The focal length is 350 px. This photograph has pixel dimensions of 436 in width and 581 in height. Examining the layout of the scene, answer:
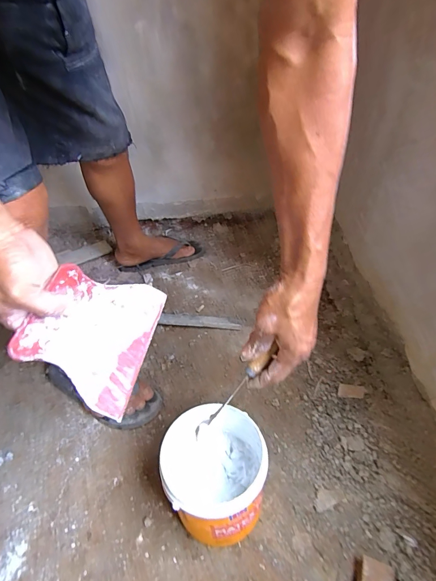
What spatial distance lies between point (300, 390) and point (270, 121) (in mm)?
587

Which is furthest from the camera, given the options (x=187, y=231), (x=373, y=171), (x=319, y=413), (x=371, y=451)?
(x=187, y=231)

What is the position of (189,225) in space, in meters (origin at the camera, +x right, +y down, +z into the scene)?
(-0.102, -0.233, 1.252)

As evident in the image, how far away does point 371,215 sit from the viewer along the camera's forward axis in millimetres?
823

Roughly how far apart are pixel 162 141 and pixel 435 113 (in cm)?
69.8

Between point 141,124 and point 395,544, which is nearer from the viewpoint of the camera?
point 395,544

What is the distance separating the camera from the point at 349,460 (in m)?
0.64

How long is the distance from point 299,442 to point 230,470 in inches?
6.38

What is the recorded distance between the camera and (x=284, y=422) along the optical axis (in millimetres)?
705

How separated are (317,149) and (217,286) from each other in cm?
71.9

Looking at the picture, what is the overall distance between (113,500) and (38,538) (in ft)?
0.40

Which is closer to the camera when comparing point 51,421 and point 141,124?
point 51,421

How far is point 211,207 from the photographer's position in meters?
1.21

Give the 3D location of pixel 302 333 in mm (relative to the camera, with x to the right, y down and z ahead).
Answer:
(94, 48, 390)

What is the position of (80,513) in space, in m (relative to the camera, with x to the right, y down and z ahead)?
(-0.231, 0.373, 0.586)

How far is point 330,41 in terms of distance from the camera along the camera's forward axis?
287 mm

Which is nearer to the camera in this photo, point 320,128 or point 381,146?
point 320,128

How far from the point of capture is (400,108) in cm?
69.7

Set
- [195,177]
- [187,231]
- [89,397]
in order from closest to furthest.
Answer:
[89,397]
[195,177]
[187,231]

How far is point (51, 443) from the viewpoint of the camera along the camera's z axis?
0.67 meters

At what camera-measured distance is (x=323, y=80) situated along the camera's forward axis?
11.84 inches

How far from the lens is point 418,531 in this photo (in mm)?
550

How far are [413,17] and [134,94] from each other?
25.79 inches
